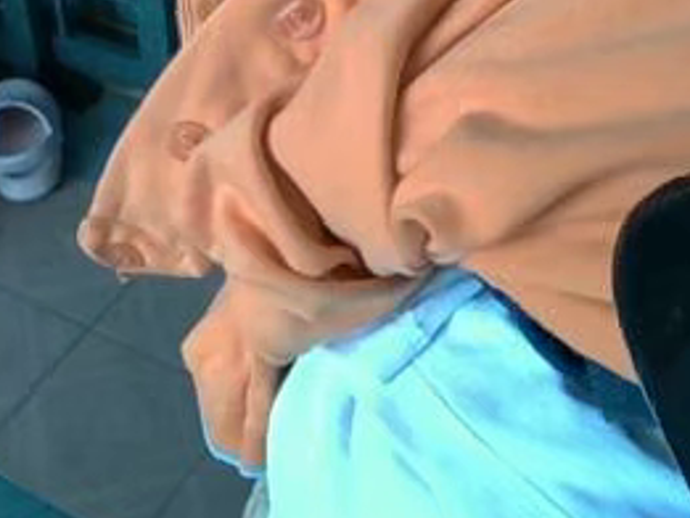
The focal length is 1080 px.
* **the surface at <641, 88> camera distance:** 225mm.
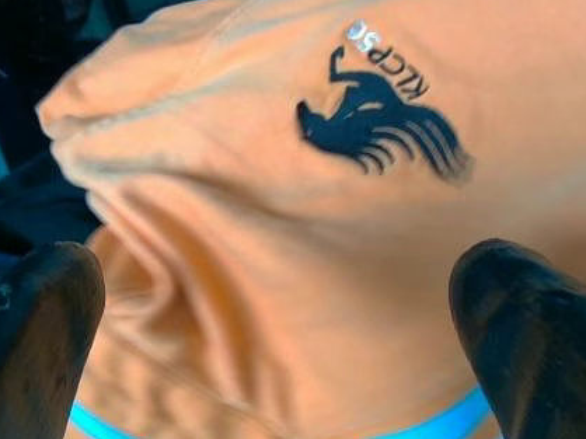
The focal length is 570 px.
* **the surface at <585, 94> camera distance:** 164mm.
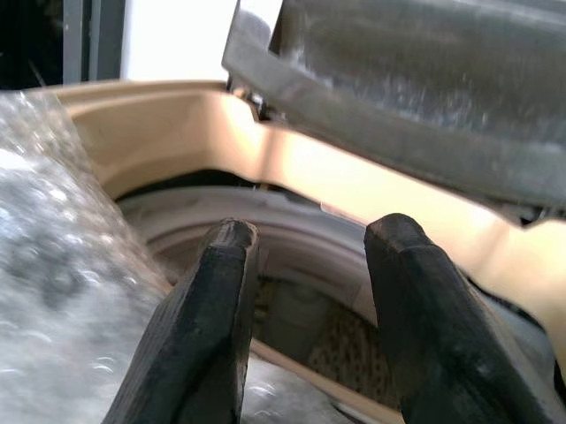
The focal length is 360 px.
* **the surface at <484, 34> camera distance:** 328mm.
